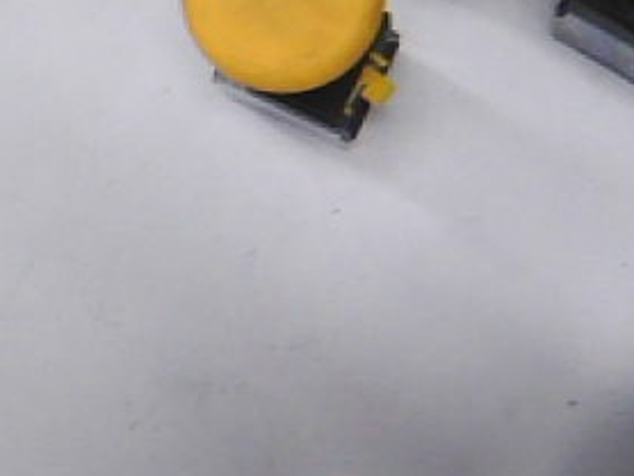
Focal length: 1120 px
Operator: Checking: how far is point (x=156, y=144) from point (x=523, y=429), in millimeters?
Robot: Around 112mm.
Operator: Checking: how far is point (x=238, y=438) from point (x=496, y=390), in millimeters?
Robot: Around 62mm.
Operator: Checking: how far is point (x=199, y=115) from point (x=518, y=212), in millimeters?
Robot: Around 82mm.
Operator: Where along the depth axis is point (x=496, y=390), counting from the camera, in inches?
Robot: Around 10.4in.
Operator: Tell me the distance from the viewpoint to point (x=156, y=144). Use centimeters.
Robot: Around 27.8cm.
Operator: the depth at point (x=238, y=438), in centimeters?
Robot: Around 27.0cm.
